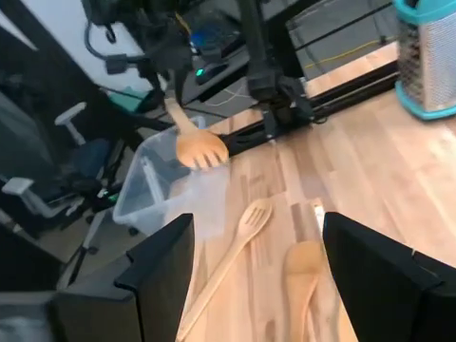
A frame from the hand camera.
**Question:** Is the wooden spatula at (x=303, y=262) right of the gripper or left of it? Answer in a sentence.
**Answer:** With the gripper as reference, the wooden spatula at (x=303, y=262) sits to the right.

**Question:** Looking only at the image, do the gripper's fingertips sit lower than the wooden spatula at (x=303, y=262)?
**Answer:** No.

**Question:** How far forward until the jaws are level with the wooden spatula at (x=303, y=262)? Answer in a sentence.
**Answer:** The remaining forward travel before the fingers are even with the wooden spatula at (x=303, y=262) is 328 mm.

